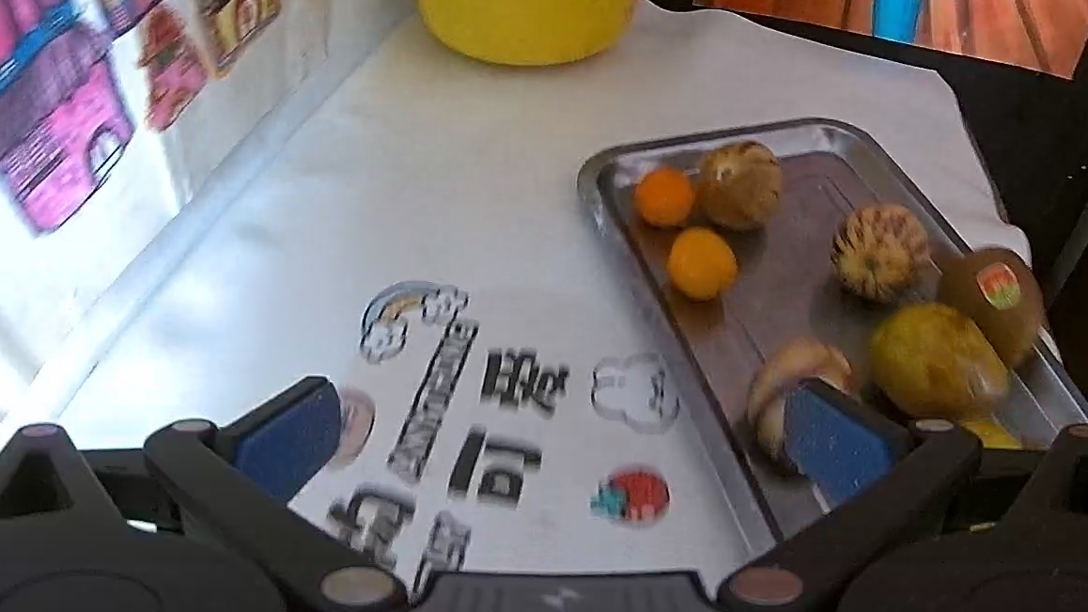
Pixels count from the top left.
[request] Scanning the photo from its right edge to its left, does the centre come before or after the tan round fruit at (740,180)?
[reply] after
[request] Nudging the metal tray at (787,294) so it sits further from the image's vertical centre line means moving it which way, left or right?
[reply] right
